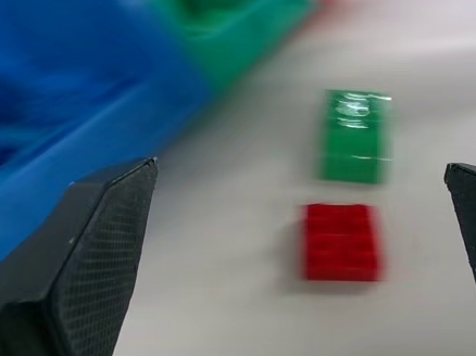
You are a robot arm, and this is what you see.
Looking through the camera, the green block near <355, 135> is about 9 inches away.
